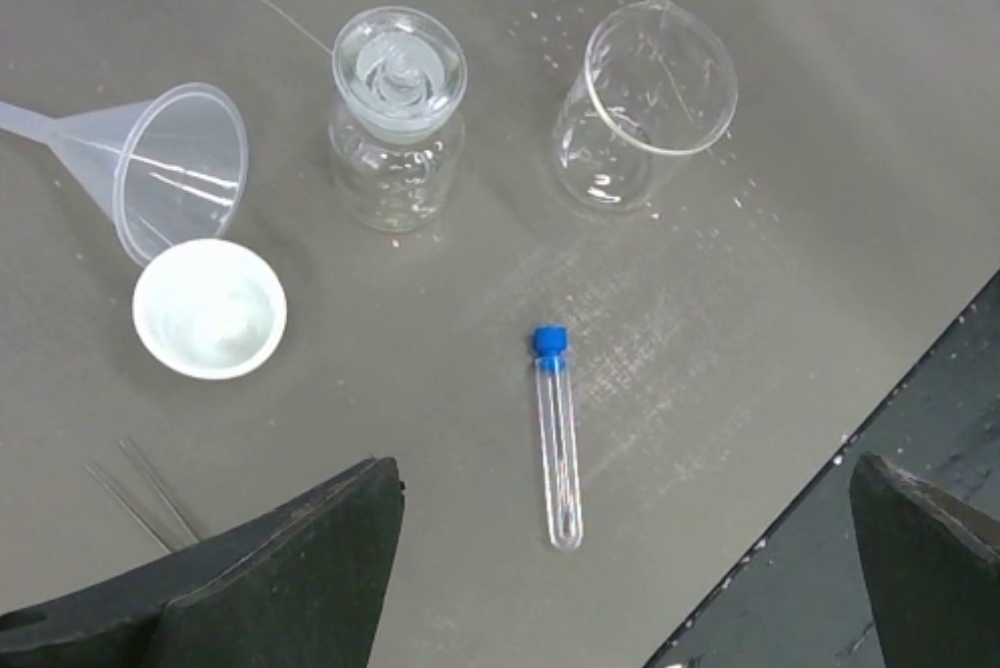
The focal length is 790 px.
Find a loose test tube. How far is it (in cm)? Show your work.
Location: (556, 448)
Edge pixels: (549, 325), (566, 551)
Size in pixels = sqrt((566 - 549)^2 + (551 - 325)^2) = 227 px
Actual size: about 9.0 cm
Depth = focal length * actual size / size in pixels = 790 * 9.0 / 227 = 31.3 cm
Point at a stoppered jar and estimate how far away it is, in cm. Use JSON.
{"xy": [395, 121], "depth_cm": 23.0}
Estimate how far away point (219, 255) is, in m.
0.255
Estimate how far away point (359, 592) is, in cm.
12.6
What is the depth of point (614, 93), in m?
0.342
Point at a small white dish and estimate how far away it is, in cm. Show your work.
Location: (209, 307)
Edge pixels: (209, 239), (209, 380)
Size in pixels = 380 - 239 = 141 px
Actual size: about 4.6 cm
Depth = focal length * actual size / size in pixels = 790 * 4.6 / 141 = 25.8 cm
